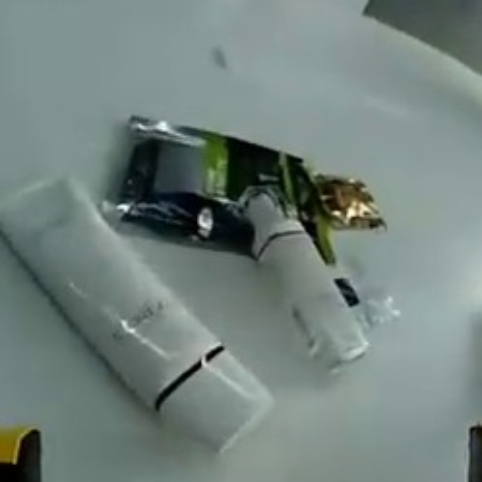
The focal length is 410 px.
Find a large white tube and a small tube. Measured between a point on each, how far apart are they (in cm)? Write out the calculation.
Large white tube: pixel (142, 330), depth: about 17.8 cm
Small tube: pixel (283, 248), depth: about 24.1 cm
Offset across the image: about 7.7 cm
Depth offset = 24.1 - 17.8 = 6.3 cm
Total distance = sqrt(offset across the image^2 + depth offset^2) = sqrt(7.7^2 + 6.3^2) = 9.9 cm
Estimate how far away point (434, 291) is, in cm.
31.1
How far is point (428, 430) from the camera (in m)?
0.222
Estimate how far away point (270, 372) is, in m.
0.216
